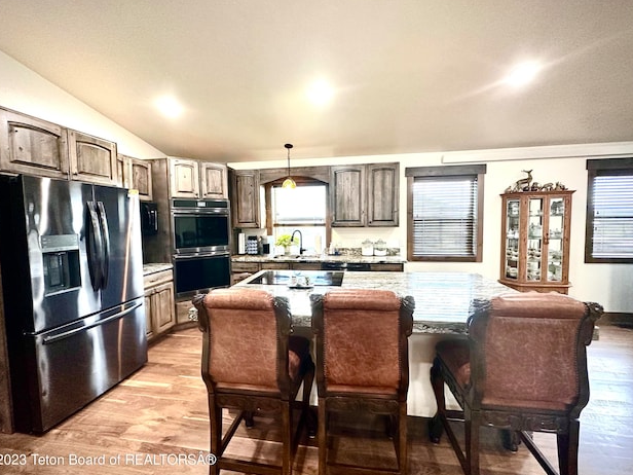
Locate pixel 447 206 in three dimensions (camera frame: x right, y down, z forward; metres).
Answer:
(1.96, -0.47, 4.32)

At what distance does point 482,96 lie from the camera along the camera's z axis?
9.57 feet

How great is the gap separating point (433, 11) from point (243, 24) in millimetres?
1388

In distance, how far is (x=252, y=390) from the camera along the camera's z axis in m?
1.46

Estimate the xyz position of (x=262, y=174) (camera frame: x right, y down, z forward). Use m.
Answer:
(-0.85, -0.99, 4.49)

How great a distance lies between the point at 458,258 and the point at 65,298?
179 inches

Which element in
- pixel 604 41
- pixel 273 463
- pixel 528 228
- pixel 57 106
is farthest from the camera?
pixel 528 228

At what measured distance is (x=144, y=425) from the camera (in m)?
2.09

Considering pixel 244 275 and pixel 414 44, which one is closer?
pixel 414 44

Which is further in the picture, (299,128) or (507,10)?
(299,128)

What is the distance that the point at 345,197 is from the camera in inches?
169

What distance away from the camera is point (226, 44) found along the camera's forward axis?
2342 millimetres

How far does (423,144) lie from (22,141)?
4131 millimetres

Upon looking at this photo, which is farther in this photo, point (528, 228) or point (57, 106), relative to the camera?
point (528, 228)

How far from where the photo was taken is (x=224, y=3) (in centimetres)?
199

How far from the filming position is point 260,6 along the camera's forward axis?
6.62 ft

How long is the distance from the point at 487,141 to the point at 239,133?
3.30 m

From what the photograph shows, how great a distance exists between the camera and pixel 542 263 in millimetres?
3776

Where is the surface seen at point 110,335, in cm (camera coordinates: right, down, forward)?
(-178, 85, 247)

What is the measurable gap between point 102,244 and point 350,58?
2573mm

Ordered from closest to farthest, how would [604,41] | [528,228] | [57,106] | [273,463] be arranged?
[273,463]
[604,41]
[57,106]
[528,228]

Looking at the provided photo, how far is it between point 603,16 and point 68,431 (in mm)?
4820

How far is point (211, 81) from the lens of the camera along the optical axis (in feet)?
9.10
